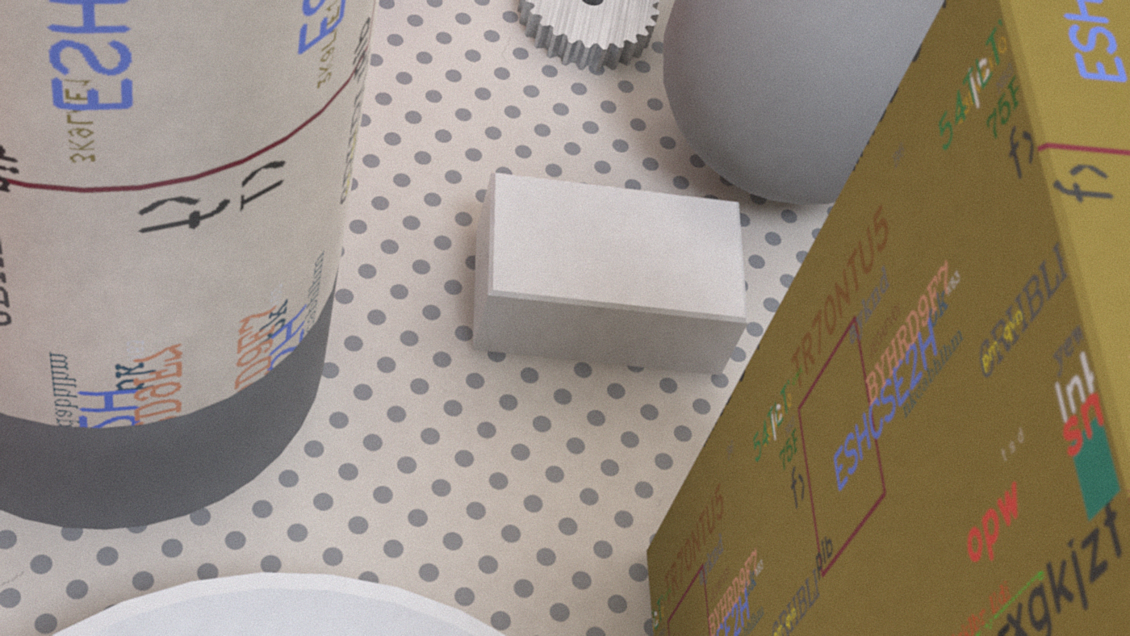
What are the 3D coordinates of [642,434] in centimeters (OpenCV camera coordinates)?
(1.7, 2.5, 36.0)

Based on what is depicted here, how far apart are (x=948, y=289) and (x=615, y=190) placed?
16.6cm

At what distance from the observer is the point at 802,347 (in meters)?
0.257

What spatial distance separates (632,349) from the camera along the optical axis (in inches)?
14.25

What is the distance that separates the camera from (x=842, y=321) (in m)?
0.241

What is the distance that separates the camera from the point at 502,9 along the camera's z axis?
420 millimetres

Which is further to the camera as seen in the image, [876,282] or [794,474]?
[794,474]

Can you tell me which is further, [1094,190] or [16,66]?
[16,66]

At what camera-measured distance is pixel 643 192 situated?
36.7cm

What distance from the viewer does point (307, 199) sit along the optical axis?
0.269 metres

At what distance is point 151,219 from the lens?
0.245 m

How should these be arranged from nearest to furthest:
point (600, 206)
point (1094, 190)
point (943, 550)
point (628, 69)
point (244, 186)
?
1. point (1094, 190)
2. point (943, 550)
3. point (244, 186)
4. point (600, 206)
5. point (628, 69)

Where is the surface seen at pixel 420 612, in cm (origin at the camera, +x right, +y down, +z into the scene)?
(-2.6, 5.2, 29.8)

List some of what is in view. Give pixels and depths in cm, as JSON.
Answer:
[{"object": "block", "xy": [608, 275], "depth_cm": 35.2}]

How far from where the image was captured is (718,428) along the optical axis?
29.8cm

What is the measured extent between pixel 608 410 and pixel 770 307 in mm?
50

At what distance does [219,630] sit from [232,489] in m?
0.042

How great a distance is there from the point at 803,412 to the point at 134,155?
105mm
